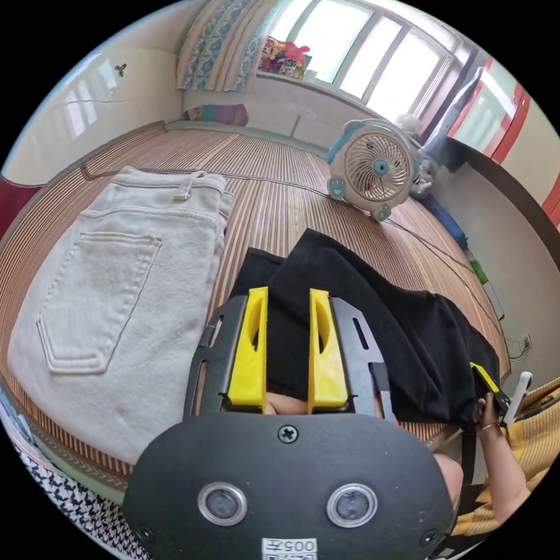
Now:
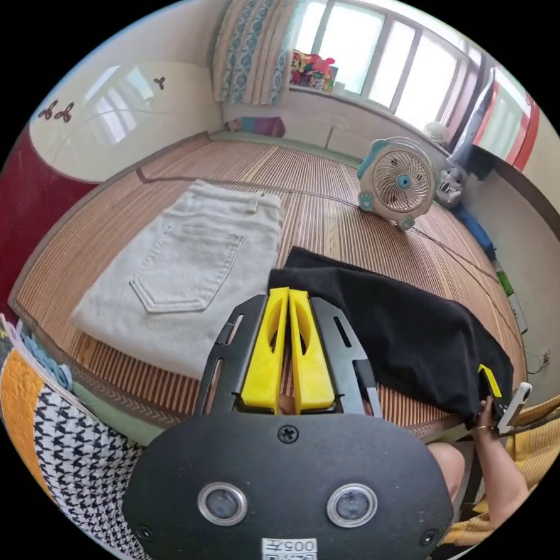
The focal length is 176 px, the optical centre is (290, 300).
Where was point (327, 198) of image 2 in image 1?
[291, 186]
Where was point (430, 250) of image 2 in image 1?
[408, 242]
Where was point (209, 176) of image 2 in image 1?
[155, 165]
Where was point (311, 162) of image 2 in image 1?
[274, 149]
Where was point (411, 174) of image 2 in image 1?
[388, 159]
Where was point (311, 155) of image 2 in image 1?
[274, 143]
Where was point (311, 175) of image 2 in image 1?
[273, 162]
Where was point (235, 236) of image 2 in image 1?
[150, 238]
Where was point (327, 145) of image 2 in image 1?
[292, 134]
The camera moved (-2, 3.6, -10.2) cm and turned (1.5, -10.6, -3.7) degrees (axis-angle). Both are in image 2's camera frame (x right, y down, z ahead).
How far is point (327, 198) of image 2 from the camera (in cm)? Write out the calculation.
Match in image 1: (291, 186)
Lens distortion: too large to triangulate
Depth ~ 60.4 cm
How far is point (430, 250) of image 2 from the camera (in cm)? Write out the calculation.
Match in image 1: (408, 242)
Lens distortion: too large to triangulate
Depth ~ 59.3 cm
